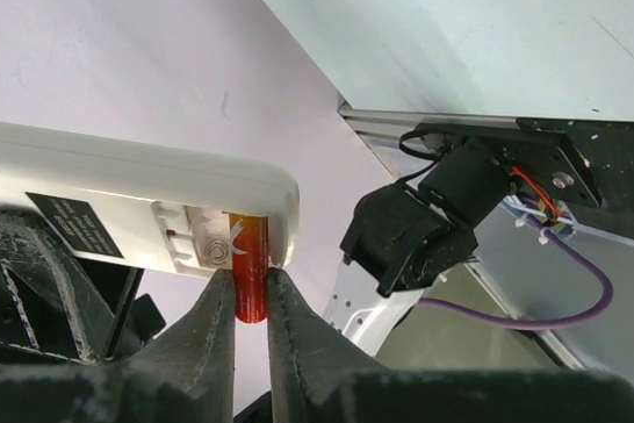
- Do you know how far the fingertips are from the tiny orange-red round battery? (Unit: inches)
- 1.2 in, roughly.
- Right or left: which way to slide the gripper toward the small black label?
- I'm going with left.
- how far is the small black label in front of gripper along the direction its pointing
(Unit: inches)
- Looks like 0.2 in.
